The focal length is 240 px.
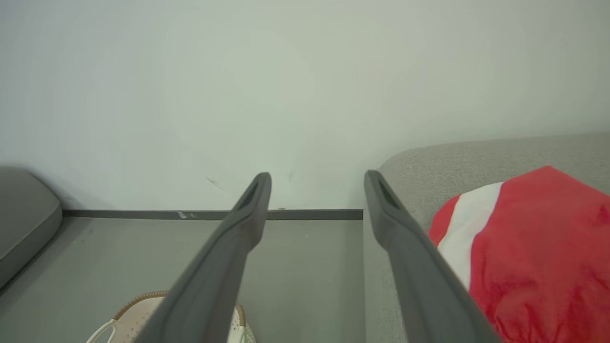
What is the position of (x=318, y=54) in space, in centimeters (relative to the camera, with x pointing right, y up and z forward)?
(2.3, 21.1, 43.3)

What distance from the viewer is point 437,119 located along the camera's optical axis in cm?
46.6

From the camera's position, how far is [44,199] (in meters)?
0.852

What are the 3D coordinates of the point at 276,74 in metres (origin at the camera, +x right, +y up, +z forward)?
(-0.059, 0.189, 0.471)

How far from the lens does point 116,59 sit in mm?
514

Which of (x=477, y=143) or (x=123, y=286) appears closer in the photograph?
(x=477, y=143)

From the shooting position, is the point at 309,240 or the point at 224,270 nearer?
the point at 224,270

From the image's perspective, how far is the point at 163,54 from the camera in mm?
489

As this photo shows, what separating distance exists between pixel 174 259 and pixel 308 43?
0.723 m

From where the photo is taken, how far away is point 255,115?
0.541m

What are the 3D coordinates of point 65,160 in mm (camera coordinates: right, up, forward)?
(-842, 26, 782)

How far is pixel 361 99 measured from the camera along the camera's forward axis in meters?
0.471

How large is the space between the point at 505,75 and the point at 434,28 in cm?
14.9

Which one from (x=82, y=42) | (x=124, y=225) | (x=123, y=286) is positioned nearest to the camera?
(x=82, y=42)

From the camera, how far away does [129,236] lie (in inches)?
32.90

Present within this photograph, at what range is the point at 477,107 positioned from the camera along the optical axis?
0.433 meters

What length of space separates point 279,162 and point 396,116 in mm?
301

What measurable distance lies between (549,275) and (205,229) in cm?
83.6

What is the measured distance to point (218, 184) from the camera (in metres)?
0.718

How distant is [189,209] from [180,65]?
1.707 ft

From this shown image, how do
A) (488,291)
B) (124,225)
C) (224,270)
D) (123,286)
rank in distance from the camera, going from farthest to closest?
1. (124,225)
2. (123,286)
3. (488,291)
4. (224,270)

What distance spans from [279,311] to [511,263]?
0.519 metres

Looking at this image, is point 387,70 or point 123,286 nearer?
point 387,70
